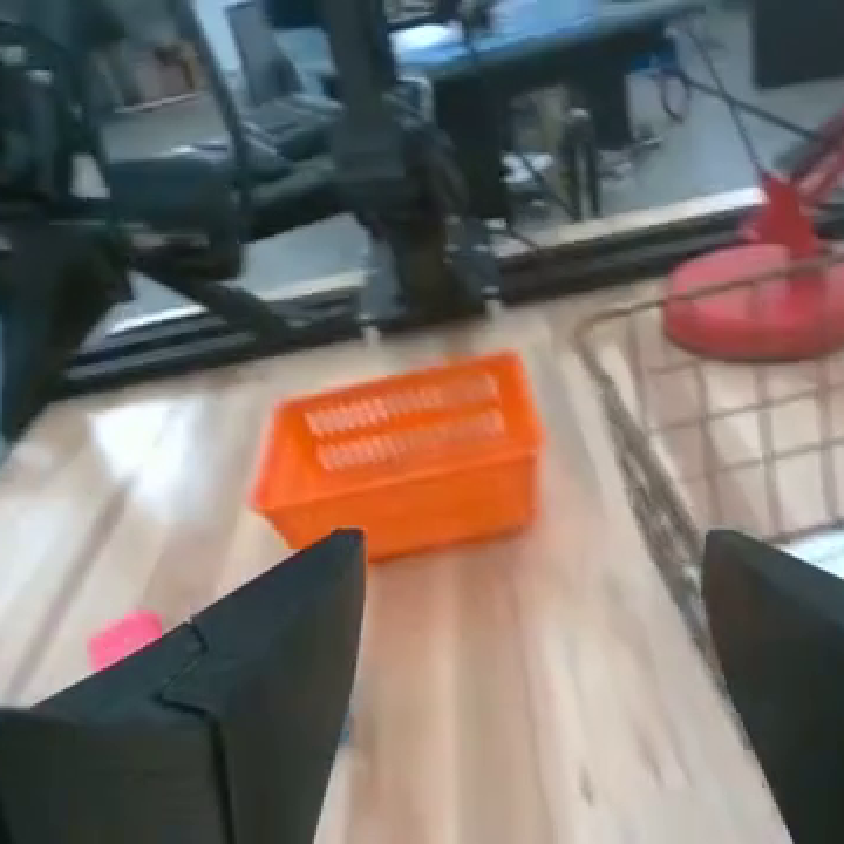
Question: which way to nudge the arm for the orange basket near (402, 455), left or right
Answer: Left.

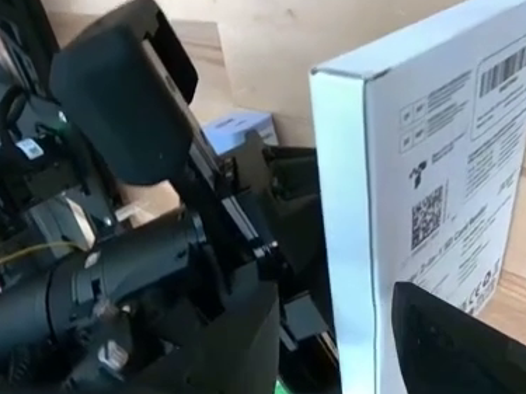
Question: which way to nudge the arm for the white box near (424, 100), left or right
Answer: Right.

